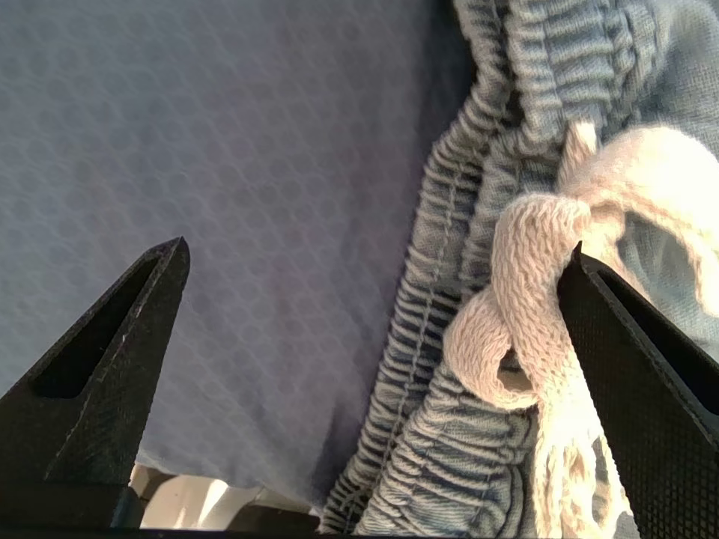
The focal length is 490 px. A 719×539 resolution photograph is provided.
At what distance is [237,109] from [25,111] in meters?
0.060

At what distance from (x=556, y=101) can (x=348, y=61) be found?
6.3 cm

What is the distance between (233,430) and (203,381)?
2.5 centimetres

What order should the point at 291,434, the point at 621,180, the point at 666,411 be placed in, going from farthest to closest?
the point at 291,434
the point at 621,180
the point at 666,411

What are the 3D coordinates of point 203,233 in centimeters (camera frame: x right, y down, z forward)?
(-5.1, -1.2, 15.5)

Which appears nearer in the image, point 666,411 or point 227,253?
point 666,411

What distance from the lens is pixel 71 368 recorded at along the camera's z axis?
78 mm

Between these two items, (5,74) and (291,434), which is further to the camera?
(291,434)

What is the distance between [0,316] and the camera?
154 millimetres

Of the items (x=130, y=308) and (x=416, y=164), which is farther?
(x=416, y=164)

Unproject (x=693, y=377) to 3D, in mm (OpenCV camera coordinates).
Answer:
(54, 18, 81)

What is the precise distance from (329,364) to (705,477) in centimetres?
12.8

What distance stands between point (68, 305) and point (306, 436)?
99 millimetres

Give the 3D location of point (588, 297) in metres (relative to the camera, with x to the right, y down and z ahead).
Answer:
(0.046, 0.006, 0.101)

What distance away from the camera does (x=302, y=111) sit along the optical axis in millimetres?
154

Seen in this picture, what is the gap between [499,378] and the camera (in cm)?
14.0

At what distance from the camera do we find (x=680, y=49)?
0.516 feet

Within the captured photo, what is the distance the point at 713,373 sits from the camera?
80 mm

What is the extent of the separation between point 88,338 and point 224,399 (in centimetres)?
10.6

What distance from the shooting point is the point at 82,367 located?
0.263 feet

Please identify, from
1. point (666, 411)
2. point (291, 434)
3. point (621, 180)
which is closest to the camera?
point (666, 411)

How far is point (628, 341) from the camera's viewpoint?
0.283 feet

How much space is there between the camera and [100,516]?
0.176ft
